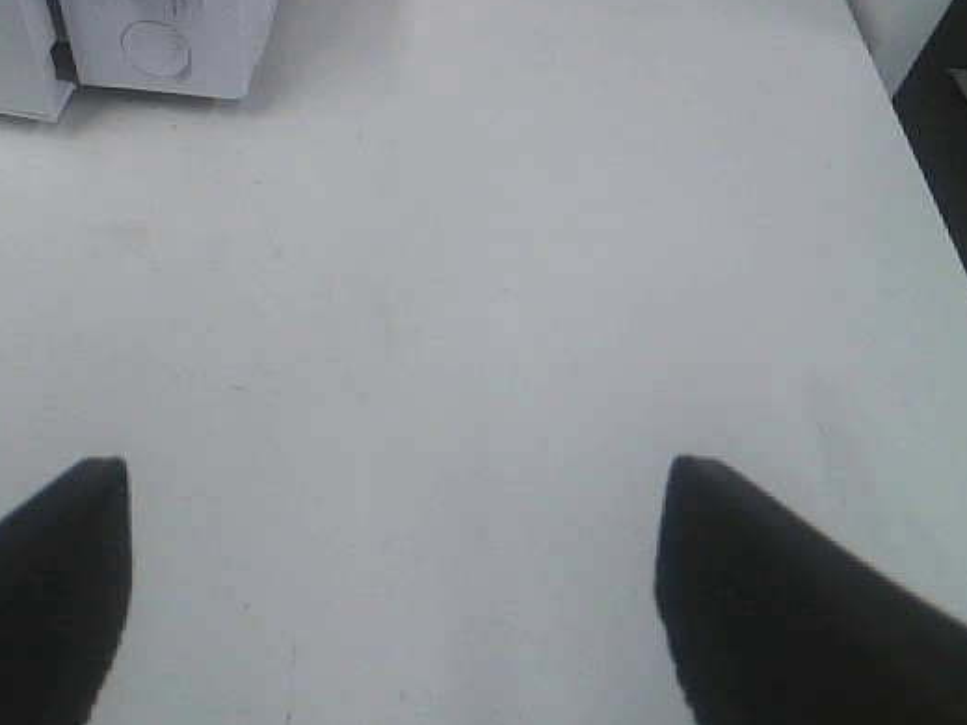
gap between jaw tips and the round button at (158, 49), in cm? I estimate 42.4 centimetres.
